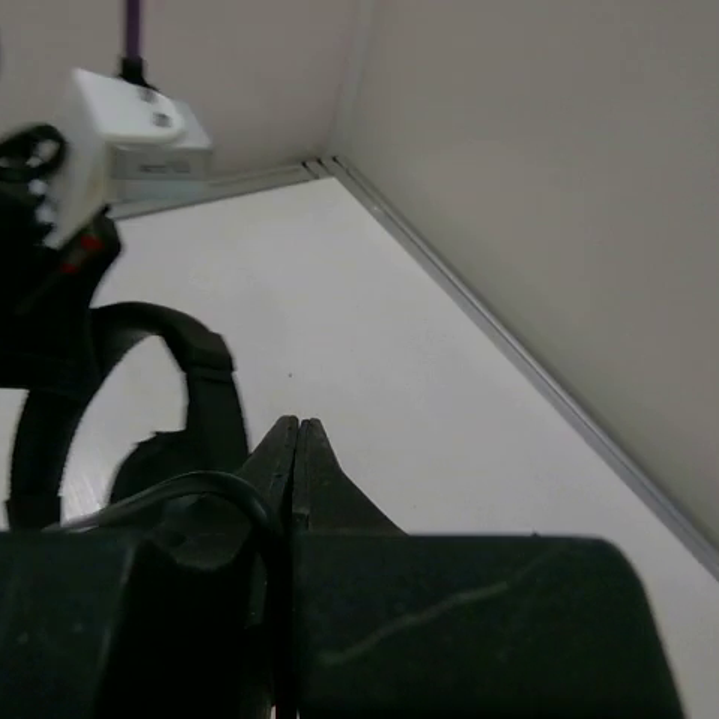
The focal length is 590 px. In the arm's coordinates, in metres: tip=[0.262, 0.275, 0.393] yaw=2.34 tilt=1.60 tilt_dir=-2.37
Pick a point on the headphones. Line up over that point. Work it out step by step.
Headphones: at (213, 442)
Where the gripper would land: (208, 716)
Offset right in the image ≈ -0.022 m
Offset up in the image ≈ 0.049 m
Image right, in the arm's axes = (cos(yaw), sin(yaw)) = (cos(2.34), sin(2.34)) = (-0.696, 0.718)
Image up, in the arm's axes = (-sin(yaw), cos(yaw)) = (-0.718, -0.696)
Move = offset right · image right + offset up · image up = -0.022 · (-0.696, 0.718) + 0.049 · (-0.718, -0.696) = (-0.020, -0.050) m
Goal = tip + move = (0.262, 0.275) + (-0.020, -0.050) = (0.242, 0.225) m
Distance to move = √((-0.020)² + (-0.050)²) = 0.054 m
Lined up before the move (within 0.02 m)? 0.054 ≥ 0.02, so no
